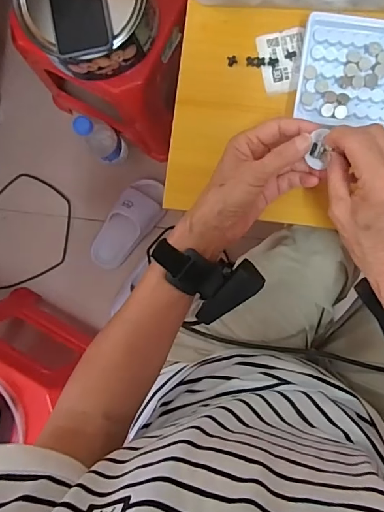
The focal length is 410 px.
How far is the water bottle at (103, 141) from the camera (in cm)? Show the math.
Endpoints: (77, 115), (122, 160)
Physical span: about 12.1 cm
Apparent span = sqrt((122 - 77)^2 + (160 - 115)^2) = 64 px
Distance from the camera = focal length * physical span / apparent span = 410 * 12.1 / 64 = 77.5 cm
